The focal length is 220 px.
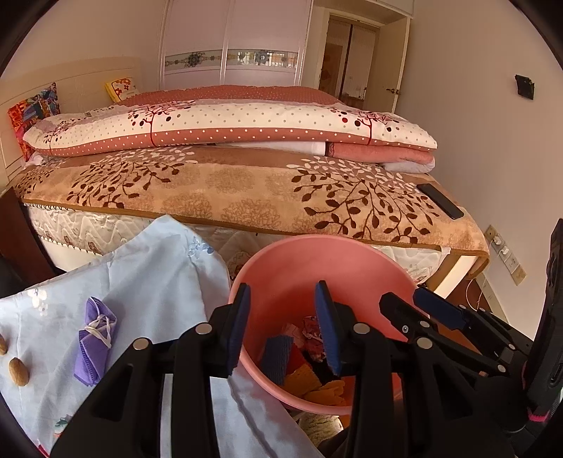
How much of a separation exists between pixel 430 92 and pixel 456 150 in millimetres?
701

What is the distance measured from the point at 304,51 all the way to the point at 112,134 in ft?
7.247

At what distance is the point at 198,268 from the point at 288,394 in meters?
0.183

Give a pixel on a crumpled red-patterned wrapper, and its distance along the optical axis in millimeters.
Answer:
(312,326), 353 millimeters

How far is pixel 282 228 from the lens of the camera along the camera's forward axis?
378mm

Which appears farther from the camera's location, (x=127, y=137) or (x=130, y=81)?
(x=130, y=81)

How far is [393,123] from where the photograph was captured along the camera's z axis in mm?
496

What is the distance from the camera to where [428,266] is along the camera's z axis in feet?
1.513

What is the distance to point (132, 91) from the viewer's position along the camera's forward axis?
1.238 m

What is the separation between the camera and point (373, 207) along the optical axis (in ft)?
1.336

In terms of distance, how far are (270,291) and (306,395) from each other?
194 millimetres

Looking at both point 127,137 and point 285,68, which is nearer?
point 127,137

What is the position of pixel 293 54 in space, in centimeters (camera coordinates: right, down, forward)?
(12.4, -194.1, 178.1)

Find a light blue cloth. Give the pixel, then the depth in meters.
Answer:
(147,282), 0.225 meters

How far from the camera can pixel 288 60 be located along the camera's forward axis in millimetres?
1832

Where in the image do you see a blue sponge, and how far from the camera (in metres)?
(279, 356), 0.308 metres

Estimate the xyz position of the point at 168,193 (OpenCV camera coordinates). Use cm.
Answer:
(-22.2, -7.5, 37.9)

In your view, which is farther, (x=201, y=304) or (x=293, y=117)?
(x=293, y=117)

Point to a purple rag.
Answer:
(94, 346)

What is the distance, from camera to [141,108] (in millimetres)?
510

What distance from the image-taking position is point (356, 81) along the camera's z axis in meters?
2.621

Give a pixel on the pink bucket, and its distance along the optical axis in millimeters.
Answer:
[352, 260], 297 millimeters
